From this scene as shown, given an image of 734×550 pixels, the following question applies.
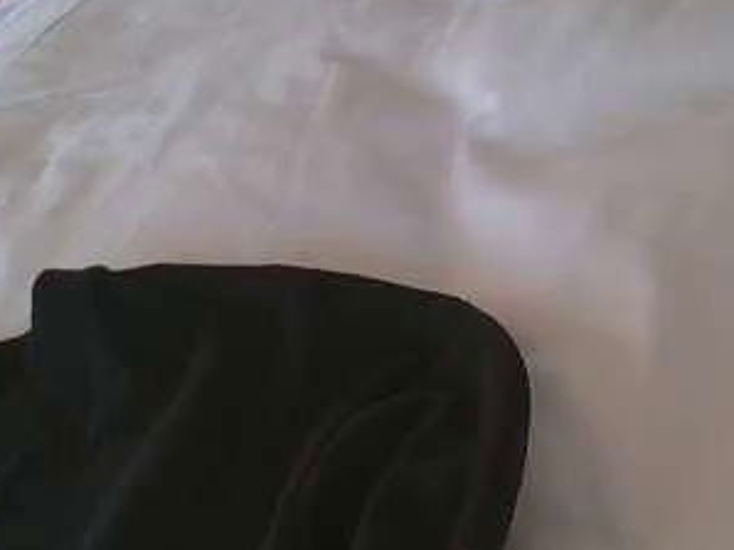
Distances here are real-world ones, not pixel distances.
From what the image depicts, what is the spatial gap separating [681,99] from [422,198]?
0.104 m

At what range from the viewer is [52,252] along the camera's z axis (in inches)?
19.04

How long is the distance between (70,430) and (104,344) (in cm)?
3.6

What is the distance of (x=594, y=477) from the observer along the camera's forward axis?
24.6 cm

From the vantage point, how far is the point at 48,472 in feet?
1.121

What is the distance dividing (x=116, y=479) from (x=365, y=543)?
0.352 feet

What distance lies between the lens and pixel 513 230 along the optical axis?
34.5 cm

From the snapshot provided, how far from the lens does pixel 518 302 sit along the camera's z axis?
0.318m

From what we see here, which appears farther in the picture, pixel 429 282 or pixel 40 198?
pixel 40 198

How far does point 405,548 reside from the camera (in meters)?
0.232

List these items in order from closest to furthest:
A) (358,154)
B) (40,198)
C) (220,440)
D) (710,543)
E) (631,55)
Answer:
(710,543), (220,440), (631,55), (358,154), (40,198)

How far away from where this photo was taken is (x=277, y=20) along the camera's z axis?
605mm

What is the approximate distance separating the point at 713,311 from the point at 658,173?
0.073 m

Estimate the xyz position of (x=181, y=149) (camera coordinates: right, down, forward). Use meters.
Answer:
(-0.096, -0.064, 0.516)

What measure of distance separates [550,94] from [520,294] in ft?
0.371

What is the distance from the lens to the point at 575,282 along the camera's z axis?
0.310 metres

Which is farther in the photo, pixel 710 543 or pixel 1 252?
pixel 1 252

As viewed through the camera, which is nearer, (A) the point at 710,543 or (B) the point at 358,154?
(A) the point at 710,543

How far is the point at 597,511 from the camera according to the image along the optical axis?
23.6 centimetres

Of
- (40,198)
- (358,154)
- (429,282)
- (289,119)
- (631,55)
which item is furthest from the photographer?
(40,198)

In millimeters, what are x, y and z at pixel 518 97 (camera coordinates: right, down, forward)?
(63, -73, 407)

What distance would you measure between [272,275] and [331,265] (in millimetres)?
25

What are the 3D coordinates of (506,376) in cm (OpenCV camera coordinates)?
(3.9, 2.9, 26.8)
